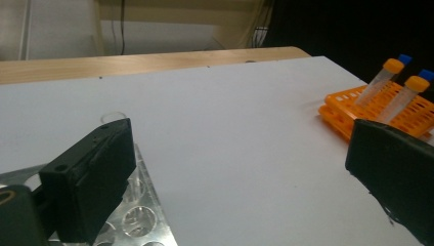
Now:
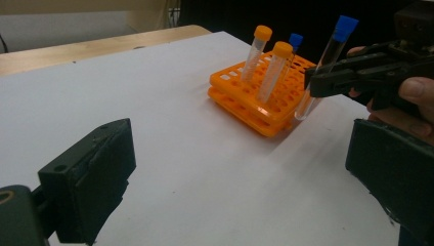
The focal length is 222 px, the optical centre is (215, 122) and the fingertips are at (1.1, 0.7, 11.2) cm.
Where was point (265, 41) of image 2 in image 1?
[393, 73]
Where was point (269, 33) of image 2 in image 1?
[400, 67]
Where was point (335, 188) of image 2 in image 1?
out of view
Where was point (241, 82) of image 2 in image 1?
[355, 106]
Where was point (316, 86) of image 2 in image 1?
out of view
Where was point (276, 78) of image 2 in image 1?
[399, 110]
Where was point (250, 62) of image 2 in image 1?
[370, 89]
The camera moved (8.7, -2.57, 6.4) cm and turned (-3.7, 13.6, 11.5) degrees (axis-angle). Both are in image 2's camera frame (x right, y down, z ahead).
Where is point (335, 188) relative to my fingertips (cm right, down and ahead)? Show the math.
Match in image 1: out of view, so can't triangulate
Estimated depth ≈ 28.2 cm
Right of the camera = (x - centre x) · depth / focal length = (335 - 215) · 28.2 / 222 = 15.2 cm
Down from the camera = (y - centre y) · depth / focal length = (188 - 122) · 28.2 / 222 = 8.4 cm
Offset = (right, down, depth) - fingertips = (15.2, 8.4, 28.2) - (1.1, 0.7, 11.2) = (14.1, 7.7, 17.0) cm
Between the fingers? no
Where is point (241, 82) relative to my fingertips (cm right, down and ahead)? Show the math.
Match in image 1: (355, 106)
Lens distortion: small
Corrected for the turn = (355, 106) rotated by (3.7, -13.6, -11.5) degrees = (285, 74)
Disparity in x = 285 - 241 = 44 px
Pixels from centre = 285 - 215 = 70 px
Depth = (focal length · move right - pixels from centre · move ahead) / disparity = (222 · 8.7 - 70 · 6.4) / 44 = (1931.4 - 448) / 44 = 1483.4 / 44 = 33.7 cm
Right of the camera = (x - centre x) · depth / focal length = (241 - 215) · 33.7 / 222 = 3.9 cm
Down from the camera = (y - centre y) · depth / focal length = (82 - 122) · 33.7 / 222 = -6.1 cm
Offset = (right, down, depth) - fingertips = (3.9, -6.1, 33.7) - (1.1, 0.7, 11.2) = (2.8, -6.8, 22.5) cm
Between the fingers? no
